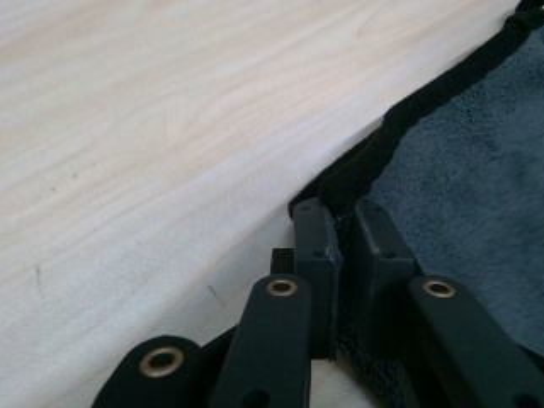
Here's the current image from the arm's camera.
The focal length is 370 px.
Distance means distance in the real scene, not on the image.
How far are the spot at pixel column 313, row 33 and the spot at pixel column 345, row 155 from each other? 7.3 centimeters.
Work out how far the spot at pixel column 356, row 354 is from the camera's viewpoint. 9.1 centimeters.
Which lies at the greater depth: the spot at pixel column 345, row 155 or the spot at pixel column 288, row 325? The spot at pixel column 345, row 155.
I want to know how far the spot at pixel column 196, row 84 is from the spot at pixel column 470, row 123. 11.3 centimeters.
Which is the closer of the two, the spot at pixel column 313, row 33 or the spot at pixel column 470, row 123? The spot at pixel column 470, row 123.
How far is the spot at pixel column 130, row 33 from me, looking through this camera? 17.0 centimeters.
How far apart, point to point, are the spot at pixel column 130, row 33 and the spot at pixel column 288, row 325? 16.0 centimeters.
